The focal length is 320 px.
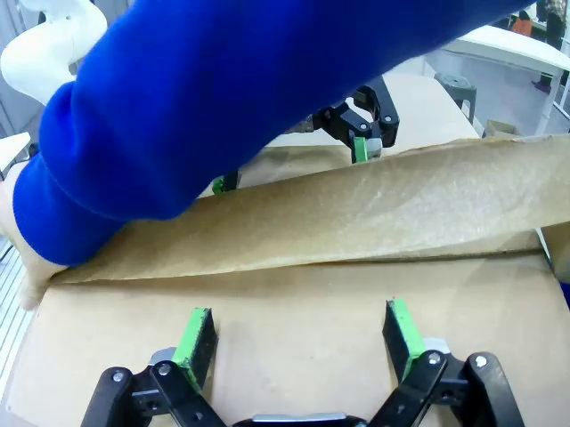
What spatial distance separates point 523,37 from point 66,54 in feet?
6.939

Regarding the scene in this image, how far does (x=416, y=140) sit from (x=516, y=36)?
5.285 feet

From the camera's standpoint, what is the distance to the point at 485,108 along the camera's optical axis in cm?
234.8

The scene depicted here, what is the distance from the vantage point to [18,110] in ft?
7.008

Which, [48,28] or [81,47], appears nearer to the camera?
[48,28]

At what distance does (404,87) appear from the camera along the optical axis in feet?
1.969

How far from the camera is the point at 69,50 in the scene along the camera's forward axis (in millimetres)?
423

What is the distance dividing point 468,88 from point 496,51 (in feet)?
2.380

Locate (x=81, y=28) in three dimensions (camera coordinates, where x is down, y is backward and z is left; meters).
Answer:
(-0.366, -0.443, 0.387)

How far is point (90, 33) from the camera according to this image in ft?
1.597

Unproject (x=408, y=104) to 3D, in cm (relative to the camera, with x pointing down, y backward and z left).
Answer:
(-21.7, -54.3, -22.7)

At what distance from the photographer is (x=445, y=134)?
1.531ft

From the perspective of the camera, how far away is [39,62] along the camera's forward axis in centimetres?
36.9

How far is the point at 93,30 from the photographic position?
0.496 metres

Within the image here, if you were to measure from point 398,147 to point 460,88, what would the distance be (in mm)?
1724
